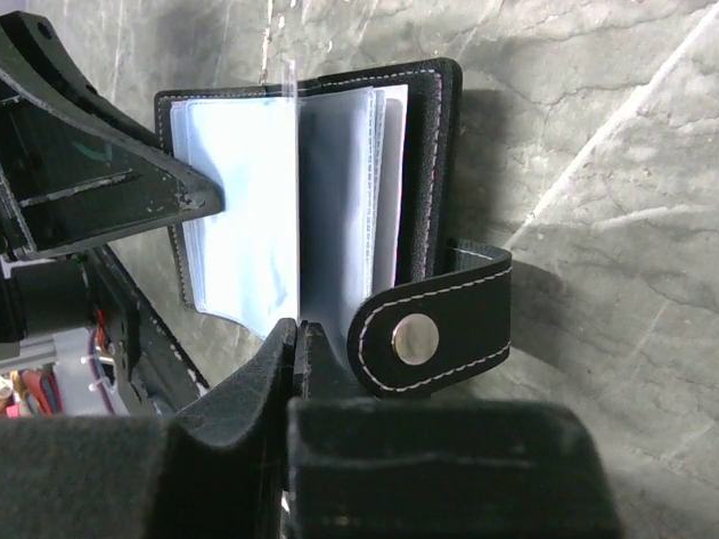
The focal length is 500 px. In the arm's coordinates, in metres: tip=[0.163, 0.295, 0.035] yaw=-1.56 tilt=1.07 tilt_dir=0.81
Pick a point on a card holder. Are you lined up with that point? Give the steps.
Card holder: at (451, 290)
Spot straight below the gripper: (371, 316)
Offset right in the image ≈ 0.054 m
Offset up in the image ≈ 0.024 m
Image right, in the arm's axes = (cos(yaw), sin(yaw)) = (cos(-1.56), sin(-1.56)) = (0.011, -1.000)
Image up, in the arm's axes = (-sin(yaw), cos(yaw)) = (1.000, 0.011)
Move = offset right × image right + offset up × image up = 0.054 × (0.011, -1.000) + 0.024 × (1.000, 0.011) = (0.025, -0.054) m
Goal = tip + move = (0.163, 0.295) + (0.025, -0.054) = (0.188, 0.241) m
Length of the move = √(0.025² + (-0.054)²) = 0.060 m
Lined up (within 0.02 m)? 0.060 ≥ 0.02, so no
